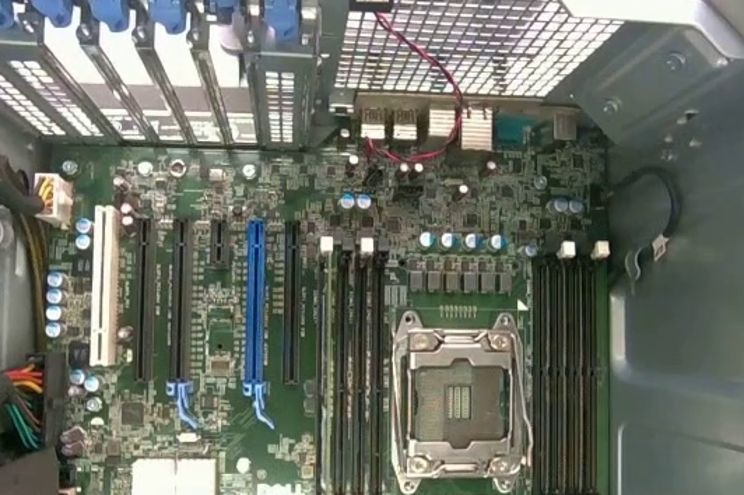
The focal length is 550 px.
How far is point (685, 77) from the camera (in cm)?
21.9
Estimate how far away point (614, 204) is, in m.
0.323
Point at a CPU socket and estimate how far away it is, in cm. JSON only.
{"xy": [459, 420], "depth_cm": 31.6}
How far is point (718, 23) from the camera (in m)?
0.195
